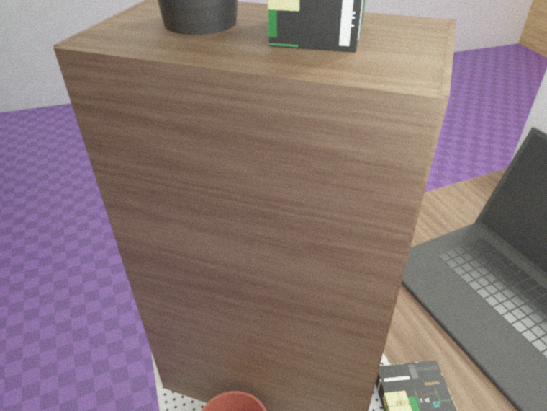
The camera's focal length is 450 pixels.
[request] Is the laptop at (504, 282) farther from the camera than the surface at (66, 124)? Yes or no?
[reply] no
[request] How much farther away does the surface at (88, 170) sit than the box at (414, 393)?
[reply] Along the viewing axis, the surface at (88, 170) lies beyond the box at (414, 393) by 1.669 m.
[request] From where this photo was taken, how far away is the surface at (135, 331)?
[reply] The range from the camera to the surface at (135, 331) is 1.526 m.
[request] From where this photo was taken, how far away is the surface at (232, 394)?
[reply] From the viewpoint of this photo, the surface at (232, 394) is 0.557 m away.
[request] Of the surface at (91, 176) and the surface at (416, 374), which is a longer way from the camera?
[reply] Of the surface at (91, 176) and the surface at (416, 374), the camera is farther from the surface at (91, 176).
